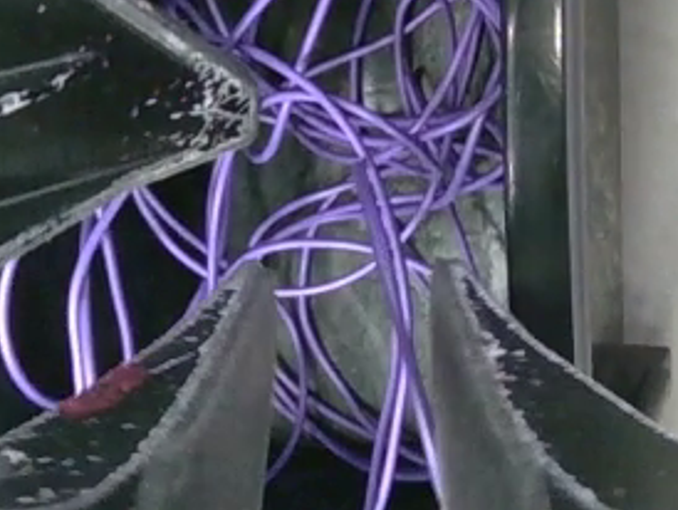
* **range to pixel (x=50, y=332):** 19.6 centimeters
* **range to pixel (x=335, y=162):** 22.1 centimeters
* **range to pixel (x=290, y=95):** 18.7 centimeters
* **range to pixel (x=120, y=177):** 15.8 centimeters
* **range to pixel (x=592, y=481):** 7.3 centimeters
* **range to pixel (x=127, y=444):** 8.3 centimeters
